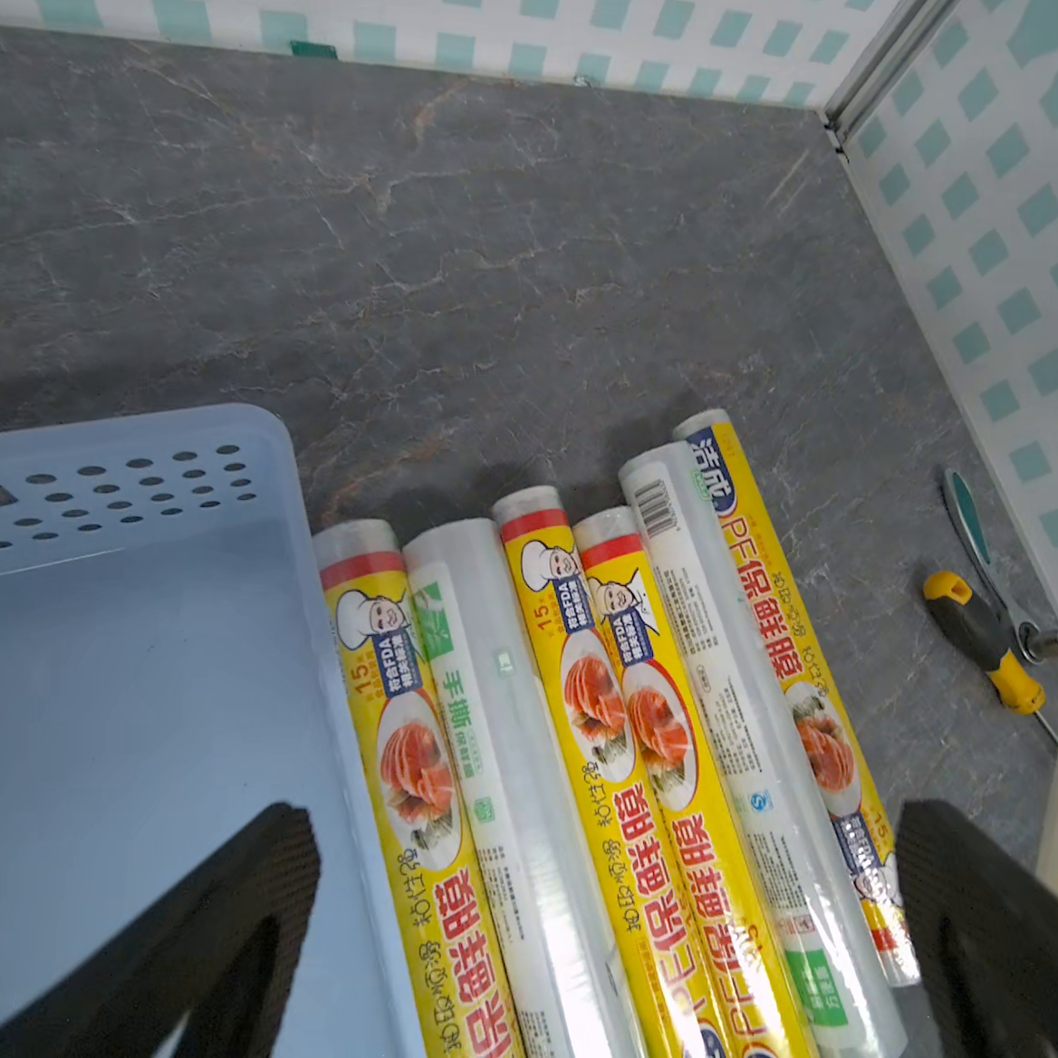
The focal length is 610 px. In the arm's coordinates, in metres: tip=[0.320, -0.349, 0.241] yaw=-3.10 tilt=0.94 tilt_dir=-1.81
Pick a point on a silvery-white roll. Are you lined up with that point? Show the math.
Silvery-white roll: pixel (537, 867)
Going straight down, the gripper lands at: (436, 808)
Gap right in the picture ≈ 0.044 m
Gap up in the picture ≈ -0.022 m
Picture right, in the arm's axes = (cos(yaw), sin(yaw)) = (cos(-3.10), sin(-3.10)) = (-0.999, -0.042)
Picture up, in the arm's axes = (-sin(yaw), cos(yaw)) = (0.042, -0.999)
Move = gap right · picture right + gap up · picture up = 0.044 · (-0.999, -0.042) + (-0.022) · (0.042, -0.999) = (-0.045, 0.020) m
New position = tip + move = (0.320, -0.349) + (-0.045, 0.020) = (0.275, -0.329) m
Length of the move = √((-0.045)² + 0.020²) = 0.049 m
Lined up (within 0.02 m)? 0.049 ≥ 0.02, so no
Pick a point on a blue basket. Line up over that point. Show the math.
Blue basket: pixel (30, 675)
Going straight down, the gripper lands at: (436, 808)
Gap right in the picture ≈ -0.164 m
Gap up in the picture ≈ 0.046 m
Picture right, in the arm's axes = (cos(yaw), sin(yaw)) = (cos(-3.10), sin(-3.10)) = (-0.999, -0.042)
Picture up, in the arm's axes = (-sin(yaw), cos(yaw)) = (0.042, -0.999)
Move = gap right · picture right + gap up · picture up = -0.164 · (-0.999, -0.042) + 0.046 · (0.042, -0.999) = (0.166, -0.039) m
New position = tip + move = (0.320, -0.349) + (0.166, -0.039) = (0.486, -0.388) m
Length of the move = √(0.166² + (-0.039)²) = 0.171 m
Lined up before moving (within 0.02 m)? 0.171 ≥ 0.02, so no
